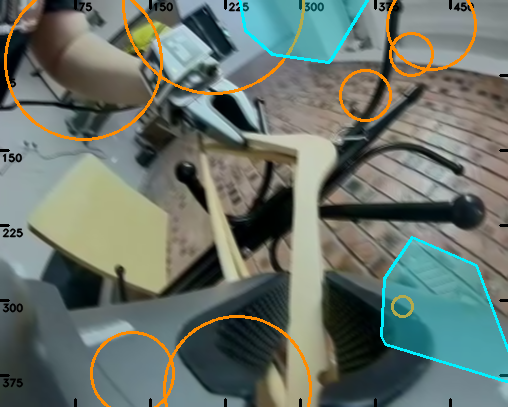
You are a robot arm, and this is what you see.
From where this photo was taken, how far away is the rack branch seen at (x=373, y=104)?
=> It's roughly 8.0 inches from the lens.
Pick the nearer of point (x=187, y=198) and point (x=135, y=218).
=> Closer: point (x=135, y=218)
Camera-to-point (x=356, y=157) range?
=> Estimated at 9.2 inches.
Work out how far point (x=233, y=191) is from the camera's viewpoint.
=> That's 37.8 inches.
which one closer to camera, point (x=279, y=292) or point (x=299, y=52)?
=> Pretty sure it's point (x=279, y=292).
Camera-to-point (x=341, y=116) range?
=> 29.9 inches or so.
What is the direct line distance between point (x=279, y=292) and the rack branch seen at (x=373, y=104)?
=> Roughly 10.7 inches in a straight line.
